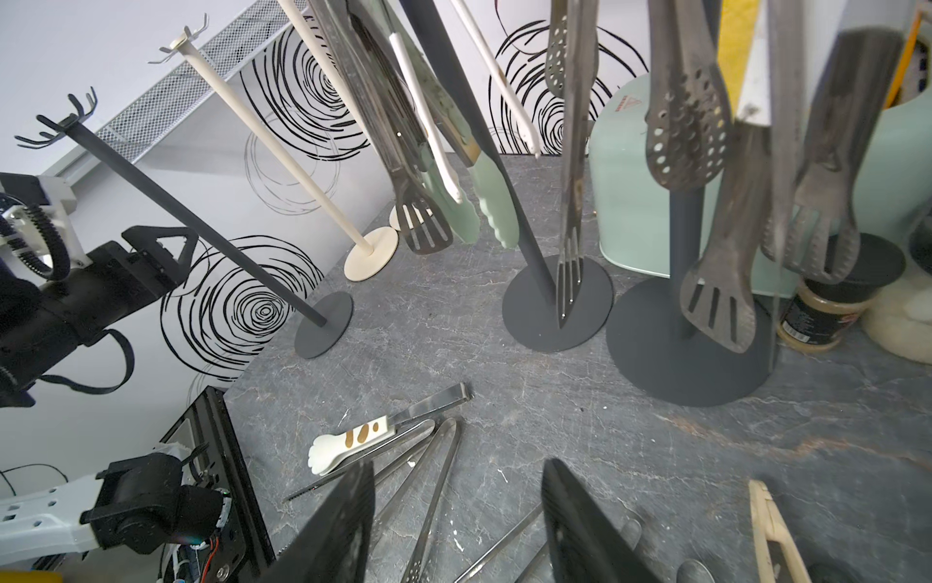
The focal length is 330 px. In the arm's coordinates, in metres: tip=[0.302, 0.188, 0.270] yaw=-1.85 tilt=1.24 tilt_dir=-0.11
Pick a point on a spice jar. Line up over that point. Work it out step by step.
Spice jar: at (826, 306)
Spot straight below the gripper: (596, 560)
Error right in the picture ≈ 0.203 m
Error up in the picture ≈ 0.123 m
Picture right, in the arm's axes = (cos(yaw), sin(yaw)) = (cos(-1.85), sin(-1.85)) = (-0.276, -0.961)
Picture up, in the arm's axes = (-sin(yaw), cos(yaw)) = (0.961, -0.276)
Move = error right * picture right + error up * picture up = 0.203 * (-0.276, -0.961) + 0.123 * (0.961, -0.276) = (0.062, -0.229) m
Target = tip + move = (0.302, 0.188) + (0.062, -0.229) = (0.364, -0.041) m
Length of the move = sqrt(0.062^2 + (-0.229)^2) = 0.237 m
Lined up before moving (within 0.02 m)? 0.237 >= 0.02, so no
